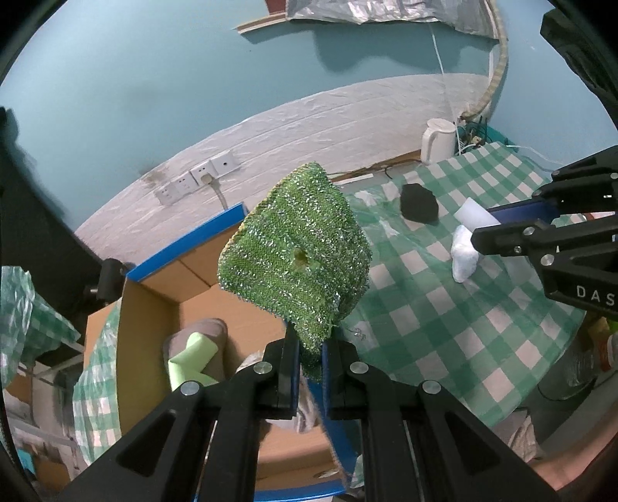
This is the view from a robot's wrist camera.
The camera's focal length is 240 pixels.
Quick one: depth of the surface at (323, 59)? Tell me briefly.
22.1 in from the camera.
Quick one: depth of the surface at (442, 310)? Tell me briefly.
10.3 in from the camera.
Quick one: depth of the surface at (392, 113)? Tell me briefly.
30.6 in from the camera.
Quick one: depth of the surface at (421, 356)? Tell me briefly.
9.2 in from the camera.
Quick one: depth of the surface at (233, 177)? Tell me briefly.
32.3 in from the camera.
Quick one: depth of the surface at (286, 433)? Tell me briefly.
8.5 in from the camera.
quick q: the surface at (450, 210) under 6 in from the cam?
no
